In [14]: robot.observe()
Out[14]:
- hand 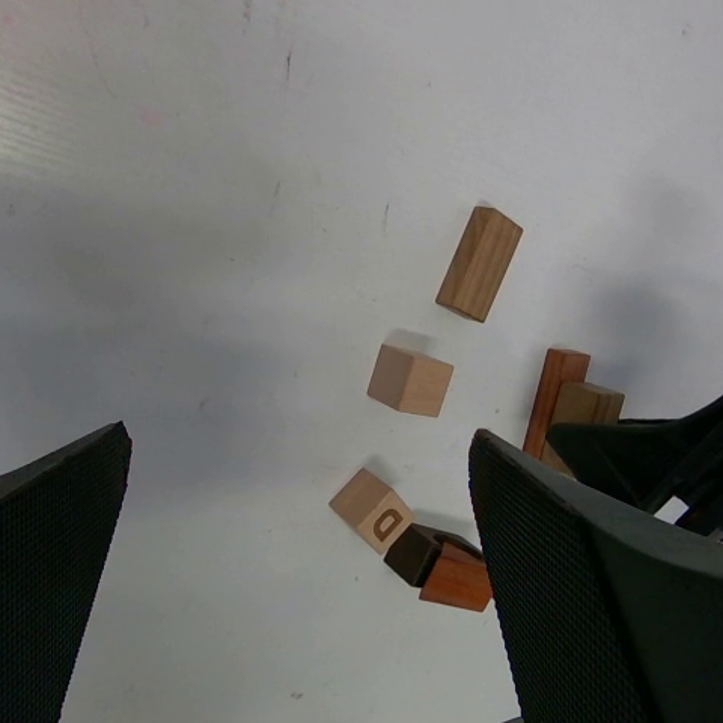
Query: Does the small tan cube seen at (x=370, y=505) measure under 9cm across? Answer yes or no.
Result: Yes.
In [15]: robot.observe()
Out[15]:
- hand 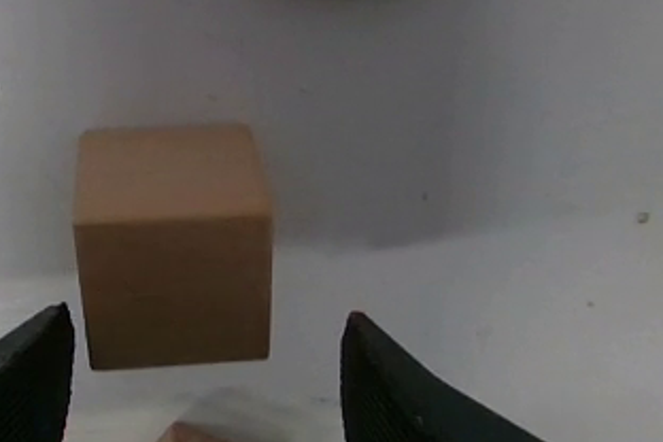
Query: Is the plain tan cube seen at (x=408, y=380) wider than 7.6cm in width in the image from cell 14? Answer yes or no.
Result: No.
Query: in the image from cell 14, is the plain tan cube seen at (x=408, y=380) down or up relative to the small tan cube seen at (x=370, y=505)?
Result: up
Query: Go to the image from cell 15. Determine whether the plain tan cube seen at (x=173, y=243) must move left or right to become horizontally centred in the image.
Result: right
